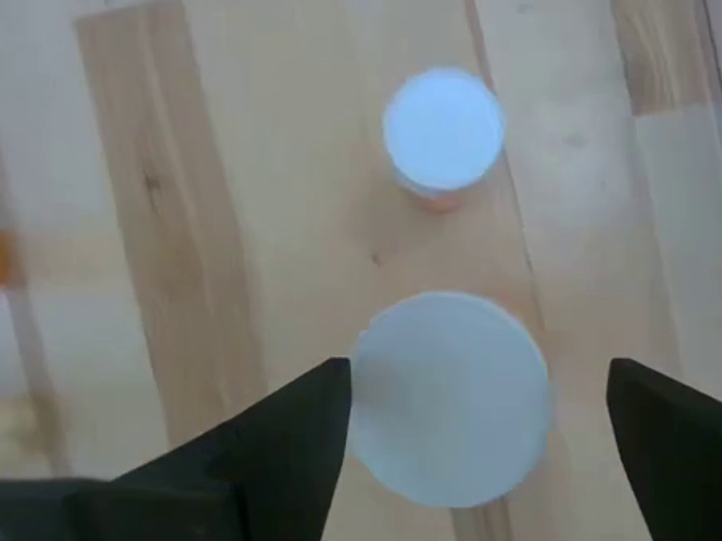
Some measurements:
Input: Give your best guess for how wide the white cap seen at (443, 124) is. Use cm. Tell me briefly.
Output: Edge to edge, the white cap seen at (443, 124) spans 3 cm.
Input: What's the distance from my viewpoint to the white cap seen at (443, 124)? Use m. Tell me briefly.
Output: The z-distance from the camera to the white cap seen at (443, 124) is 0.12 m.
